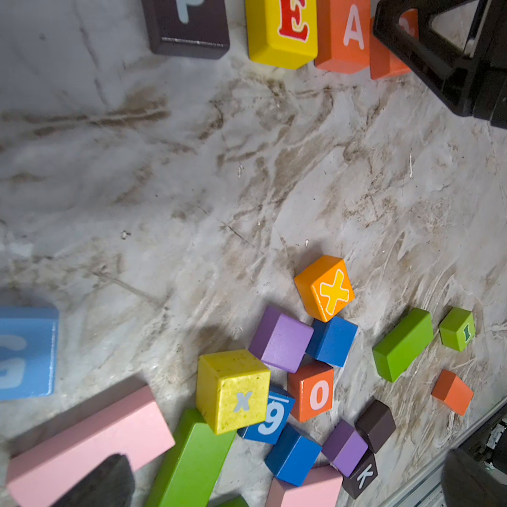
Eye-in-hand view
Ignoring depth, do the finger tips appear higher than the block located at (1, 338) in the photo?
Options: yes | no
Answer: no
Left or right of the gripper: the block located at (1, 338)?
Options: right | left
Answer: left
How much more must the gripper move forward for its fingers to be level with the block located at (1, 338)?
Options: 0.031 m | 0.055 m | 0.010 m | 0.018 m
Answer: 0.031 m
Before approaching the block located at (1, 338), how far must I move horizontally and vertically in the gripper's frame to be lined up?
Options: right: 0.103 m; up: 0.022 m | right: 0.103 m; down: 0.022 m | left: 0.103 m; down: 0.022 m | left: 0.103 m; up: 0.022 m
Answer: left: 0.103 m; up: 0.022 m
